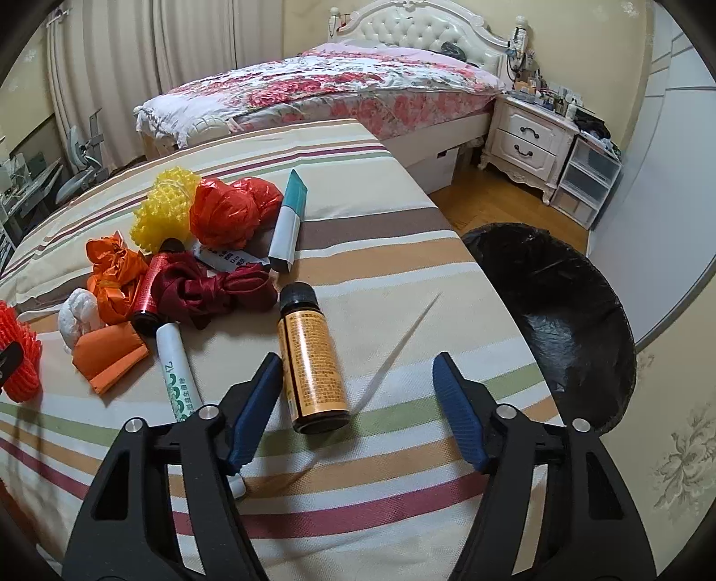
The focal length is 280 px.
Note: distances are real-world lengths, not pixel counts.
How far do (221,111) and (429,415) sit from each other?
25.72 inches

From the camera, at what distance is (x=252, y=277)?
0.134 m

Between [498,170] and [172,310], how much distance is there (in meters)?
2.004

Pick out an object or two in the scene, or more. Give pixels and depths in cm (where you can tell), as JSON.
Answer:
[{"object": "yellow net", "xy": [164, 209]}, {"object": "black bag", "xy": [564, 322], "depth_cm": 31.6}, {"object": "white tube", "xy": [177, 371], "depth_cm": 10.8}, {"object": "red ribbon", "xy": [215, 291], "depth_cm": 12.9}, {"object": "amber bottle", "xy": [310, 357], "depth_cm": 10.4}, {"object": "striped bedcover", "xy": [402, 277], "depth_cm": 16.2}]

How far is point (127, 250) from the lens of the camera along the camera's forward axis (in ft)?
0.423

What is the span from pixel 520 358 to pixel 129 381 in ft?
0.730

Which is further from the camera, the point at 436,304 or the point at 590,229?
the point at 590,229

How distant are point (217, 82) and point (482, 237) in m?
1.281

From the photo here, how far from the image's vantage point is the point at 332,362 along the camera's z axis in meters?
0.106

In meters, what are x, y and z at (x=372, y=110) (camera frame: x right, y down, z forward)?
(0.043, -0.548, 0.723)

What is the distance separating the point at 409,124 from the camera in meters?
0.889

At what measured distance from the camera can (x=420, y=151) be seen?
3.481 ft

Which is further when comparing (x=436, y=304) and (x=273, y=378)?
(x=436, y=304)

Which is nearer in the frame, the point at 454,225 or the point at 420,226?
the point at 420,226

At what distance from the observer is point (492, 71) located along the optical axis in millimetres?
1319

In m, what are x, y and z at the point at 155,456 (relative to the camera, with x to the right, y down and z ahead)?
(-0.059, 0.049, 0.052)

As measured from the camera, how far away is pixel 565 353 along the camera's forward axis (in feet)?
0.961

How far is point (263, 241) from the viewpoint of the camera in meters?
0.181
